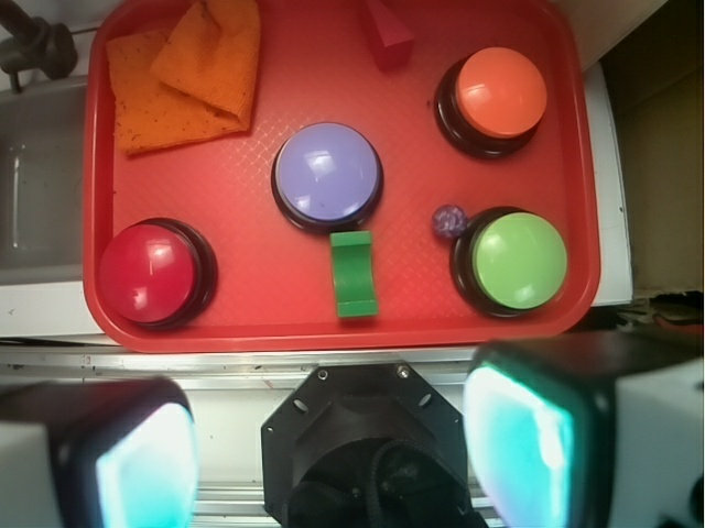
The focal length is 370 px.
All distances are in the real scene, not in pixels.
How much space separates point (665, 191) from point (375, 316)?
24.8cm

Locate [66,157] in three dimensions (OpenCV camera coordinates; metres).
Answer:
(-0.233, -0.097, 0.300)

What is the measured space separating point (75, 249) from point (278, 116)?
0.666 feet

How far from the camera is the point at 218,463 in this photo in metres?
0.28

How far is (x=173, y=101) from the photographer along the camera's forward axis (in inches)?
11.12

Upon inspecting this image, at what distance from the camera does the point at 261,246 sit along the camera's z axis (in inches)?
11.33

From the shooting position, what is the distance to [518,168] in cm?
29.1

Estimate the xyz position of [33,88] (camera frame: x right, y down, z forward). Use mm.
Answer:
(-278, -167, 303)

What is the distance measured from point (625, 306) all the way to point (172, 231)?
37.0 cm

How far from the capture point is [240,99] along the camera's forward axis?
10.83 inches

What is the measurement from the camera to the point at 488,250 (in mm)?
259

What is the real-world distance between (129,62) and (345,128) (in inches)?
7.42

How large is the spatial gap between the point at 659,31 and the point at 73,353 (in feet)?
1.74

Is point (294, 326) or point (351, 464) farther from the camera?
point (294, 326)

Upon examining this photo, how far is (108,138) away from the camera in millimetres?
284

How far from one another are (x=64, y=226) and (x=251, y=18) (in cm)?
23.2

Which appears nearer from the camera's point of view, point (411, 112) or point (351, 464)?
point (351, 464)

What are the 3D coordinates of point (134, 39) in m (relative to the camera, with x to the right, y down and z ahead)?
(-0.164, -0.189, 0.279)

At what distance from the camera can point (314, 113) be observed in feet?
0.95

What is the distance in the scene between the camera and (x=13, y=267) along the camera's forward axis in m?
0.29

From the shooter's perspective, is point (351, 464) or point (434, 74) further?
point (434, 74)
